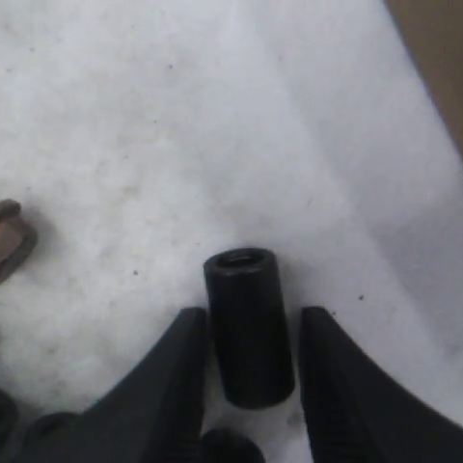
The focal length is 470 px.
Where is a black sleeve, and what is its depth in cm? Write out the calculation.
Pixel: (245, 300)
Edges: (238, 249), (260, 407)
Size in the image = √((260 − 238)² + (407 − 249)²) = 160 px
Real size ≈ 3.7 cm
Distance from the camera = focal length × real size ÷ size in the image = 470 × 3.7 ÷ 160 = 10.9 cm
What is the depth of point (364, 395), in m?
0.078
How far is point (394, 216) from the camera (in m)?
0.121
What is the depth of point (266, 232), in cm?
11.8
